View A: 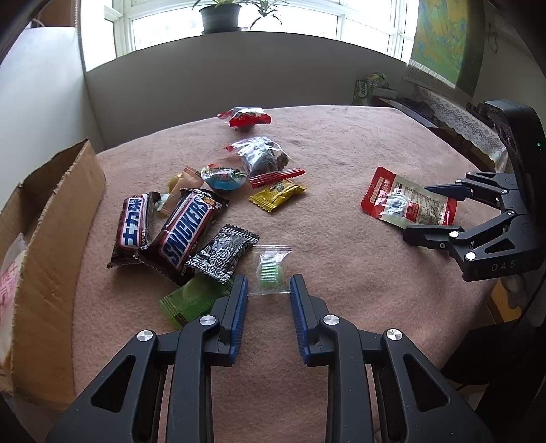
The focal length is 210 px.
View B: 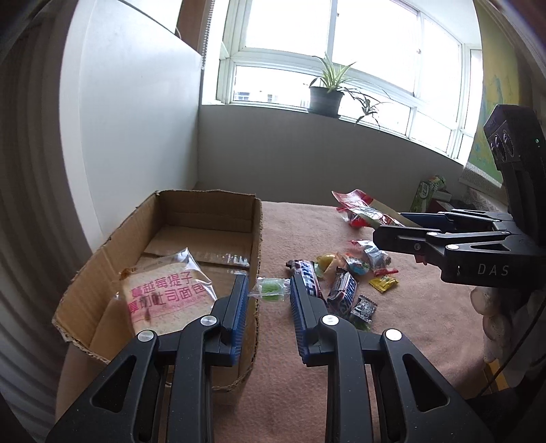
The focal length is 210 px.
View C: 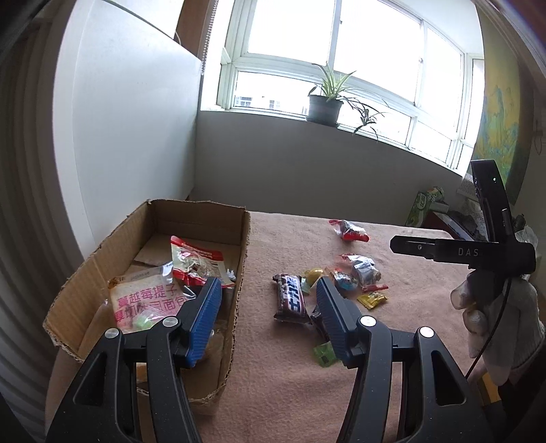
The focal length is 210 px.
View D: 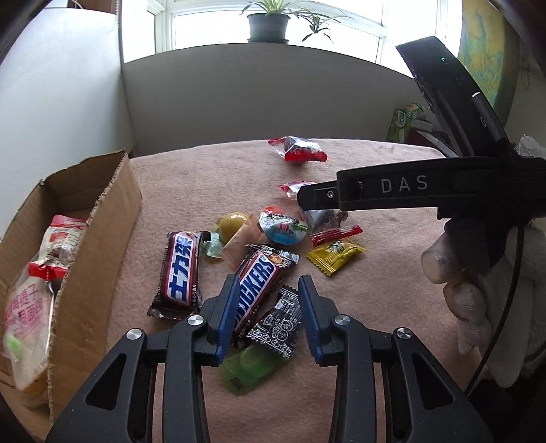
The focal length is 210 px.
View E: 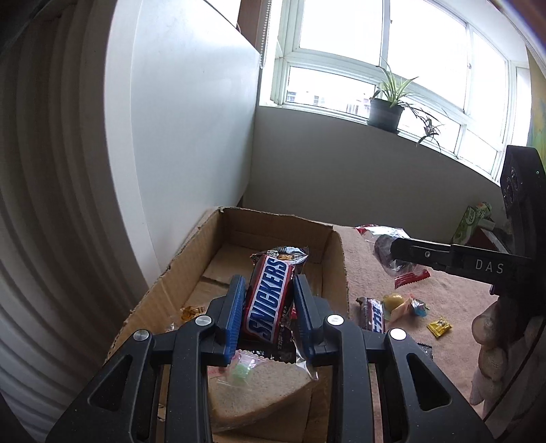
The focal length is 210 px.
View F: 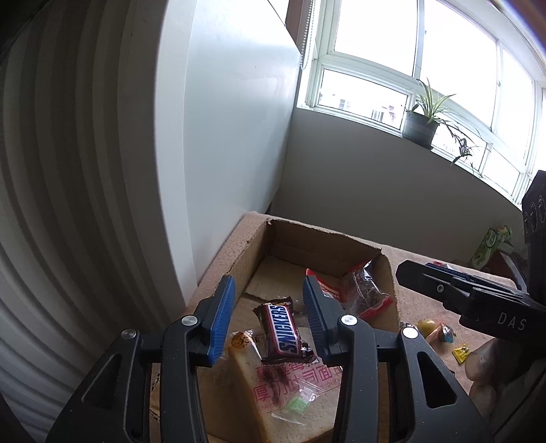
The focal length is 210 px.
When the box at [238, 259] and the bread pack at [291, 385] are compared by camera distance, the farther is the box.
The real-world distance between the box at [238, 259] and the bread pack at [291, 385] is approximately 5 inches.
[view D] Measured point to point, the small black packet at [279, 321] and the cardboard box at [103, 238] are 5 inches apart.
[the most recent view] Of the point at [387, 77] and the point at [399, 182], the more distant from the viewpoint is the point at [387, 77].
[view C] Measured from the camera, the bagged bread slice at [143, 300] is 6 inches away.
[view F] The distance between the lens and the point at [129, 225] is 6 inches.
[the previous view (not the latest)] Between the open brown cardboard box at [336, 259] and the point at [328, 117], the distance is 24 inches.
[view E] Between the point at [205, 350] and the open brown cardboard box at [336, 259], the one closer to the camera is the point at [205, 350].
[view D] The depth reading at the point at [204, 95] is 22 inches.
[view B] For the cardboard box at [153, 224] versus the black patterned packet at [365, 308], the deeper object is the cardboard box.
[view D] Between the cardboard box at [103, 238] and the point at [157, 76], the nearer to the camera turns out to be the cardboard box at [103, 238].
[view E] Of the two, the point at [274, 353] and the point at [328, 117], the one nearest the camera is the point at [274, 353].
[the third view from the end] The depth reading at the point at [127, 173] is 6 inches.
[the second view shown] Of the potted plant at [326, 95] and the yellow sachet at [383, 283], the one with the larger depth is the potted plant.
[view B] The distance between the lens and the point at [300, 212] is 16 inches.
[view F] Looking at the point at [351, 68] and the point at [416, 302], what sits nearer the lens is the point at [416, 302].
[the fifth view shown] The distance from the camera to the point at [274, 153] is 29 inches.
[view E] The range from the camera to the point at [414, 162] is 26 inches.
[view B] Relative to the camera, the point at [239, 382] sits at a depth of 4 inches.
